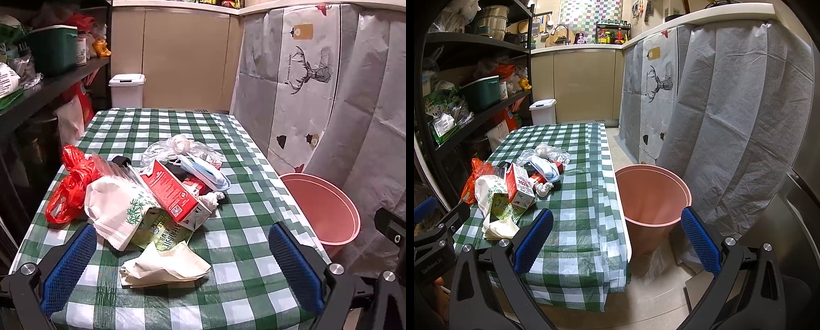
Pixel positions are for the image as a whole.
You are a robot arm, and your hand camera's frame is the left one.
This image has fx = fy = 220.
How far is the red carton at (173,193) from where the picture was taken?
1. 29.3 cm
2. 59.2 cm
Answer:
1.
Determine whether the blue face mask at (208,174) is positioned farther from the camera than the crumpled white napkin at (164,266).
1. No
2. Yes
Answer:
2.
Can you measure the point at (202,55) to the red carton at (173,193)?
1. 76.5 cm
2. 124.9 cm
Answer:
2.
Does the point at (317,152) or the small white bin at (127,90) sit farther from the camera?
1. the small white bin at (127,90)
2. the point at (317,152)
Answer:
1.
Which one is closer up, the point at (248,303) or the black shelf rack at (42,90)?
1. the black shelf rack at (42,90)
2. the point at (248,303)
Answer:
2.
